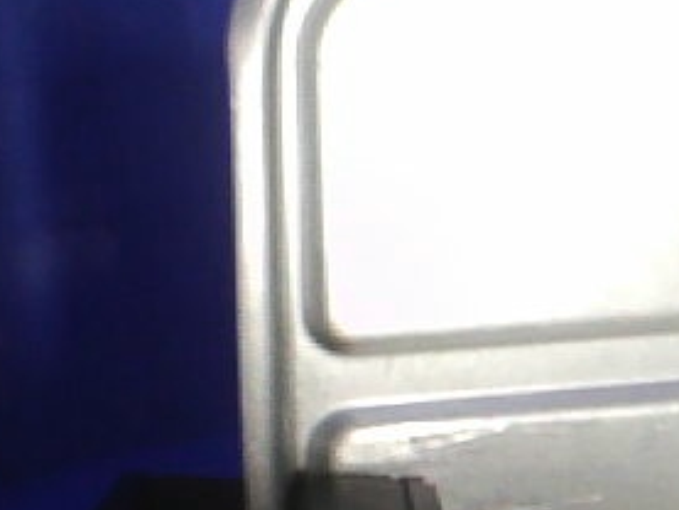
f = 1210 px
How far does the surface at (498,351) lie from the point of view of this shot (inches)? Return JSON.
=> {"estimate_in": 5.0}
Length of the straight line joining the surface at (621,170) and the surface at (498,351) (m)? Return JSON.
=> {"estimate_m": 0.022}
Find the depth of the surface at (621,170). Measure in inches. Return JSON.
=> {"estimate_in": 4.9}
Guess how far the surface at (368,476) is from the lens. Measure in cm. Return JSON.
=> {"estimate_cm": 11.7}
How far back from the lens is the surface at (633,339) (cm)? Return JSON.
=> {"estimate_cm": 12.9}
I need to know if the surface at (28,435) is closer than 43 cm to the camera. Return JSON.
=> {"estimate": true}
